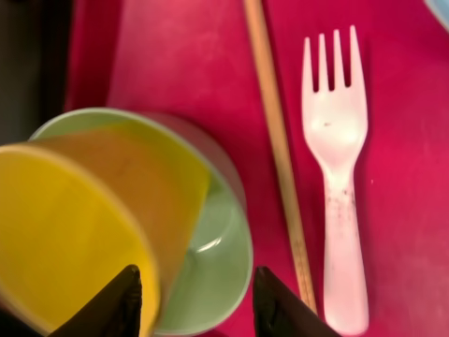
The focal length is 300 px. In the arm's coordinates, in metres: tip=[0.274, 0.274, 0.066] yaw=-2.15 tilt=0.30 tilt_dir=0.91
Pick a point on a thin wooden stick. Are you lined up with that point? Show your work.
Thin wooden stick: pixel (281, 153)
Spot straight below the gripper: (232, 195)
Gap right in the image: about 0.020 m
Gap up in the image: about 0.019 m
Image right, in the arm's axes = (cos(yaw), sin(yaw)) = (cos(-2.15), sin(-2.15)) = (-0.547, -0.837)
Image up, in the arm's axes = (-sin(yaw), cos(yaw)) = (0.837, -0.547)
Move = gap right * image right + gap up * image up = 0.020 * (-0.547, -0.837) + 0.019 * (0.837, -0.547) = (0.005, -0.027) m
Target = tip + move = (0.274, 0.274) + (0.005, -0.027) = (0.279, 0.247) m
Distance to move = sqrt(0.005^2 + (-0.027)^2) = 0.027 m
Lined up (within 0.02 m)? 0.027 >= 0.02, so no
